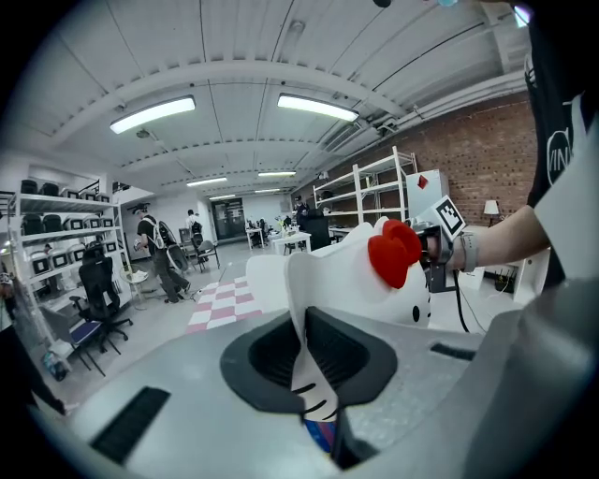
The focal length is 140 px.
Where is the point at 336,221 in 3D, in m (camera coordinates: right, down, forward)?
(1.189, -0.551, 4.618)

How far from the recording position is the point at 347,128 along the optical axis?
2.257 meters

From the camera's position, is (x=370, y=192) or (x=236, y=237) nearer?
(x=370, y=192)

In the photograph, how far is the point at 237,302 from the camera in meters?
0.491

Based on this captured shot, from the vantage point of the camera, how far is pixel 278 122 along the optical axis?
2.284 metres

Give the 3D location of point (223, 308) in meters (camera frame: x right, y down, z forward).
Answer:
(-0.288, 0.263, 0.456)

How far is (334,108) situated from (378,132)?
1.366 meters

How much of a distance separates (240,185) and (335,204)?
11.907 feet

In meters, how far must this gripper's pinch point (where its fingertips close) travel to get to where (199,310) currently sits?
0.561

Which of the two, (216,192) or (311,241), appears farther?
(216,192)

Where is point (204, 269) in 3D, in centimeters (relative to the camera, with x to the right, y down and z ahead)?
(-263.2, 88.3, 339.1)

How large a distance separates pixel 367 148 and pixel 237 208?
189.71 inches

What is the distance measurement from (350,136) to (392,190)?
146.0cm

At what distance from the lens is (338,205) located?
453.0cm

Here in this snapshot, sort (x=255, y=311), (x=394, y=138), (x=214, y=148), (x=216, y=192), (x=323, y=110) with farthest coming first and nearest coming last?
(x=216, y=192)
(x=214, y=148)
(x=394, y=138)
(x=323, y=110)
(x=255, y=311)

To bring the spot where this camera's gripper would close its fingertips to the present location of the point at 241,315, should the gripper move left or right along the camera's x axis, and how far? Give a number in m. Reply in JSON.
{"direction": "left", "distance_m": 0.205}

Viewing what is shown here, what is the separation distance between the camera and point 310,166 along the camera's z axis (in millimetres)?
4898

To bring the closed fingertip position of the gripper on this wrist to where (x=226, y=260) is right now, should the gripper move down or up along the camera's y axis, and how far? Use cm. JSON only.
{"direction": "down", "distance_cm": 65.5}

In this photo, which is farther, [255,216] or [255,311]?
[255,216]

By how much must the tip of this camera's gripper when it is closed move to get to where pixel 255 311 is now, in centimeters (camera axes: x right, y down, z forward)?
(-16.3, 19.6, 32.6)

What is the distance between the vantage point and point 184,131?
177.7 cm

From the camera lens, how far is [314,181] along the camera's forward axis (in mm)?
5102

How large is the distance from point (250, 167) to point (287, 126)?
2423 mm

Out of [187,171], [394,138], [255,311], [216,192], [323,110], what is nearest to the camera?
[255,311]

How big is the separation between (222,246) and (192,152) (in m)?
3.802

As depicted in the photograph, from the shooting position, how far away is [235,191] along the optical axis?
199.19 inches

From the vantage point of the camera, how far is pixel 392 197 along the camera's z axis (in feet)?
8.820
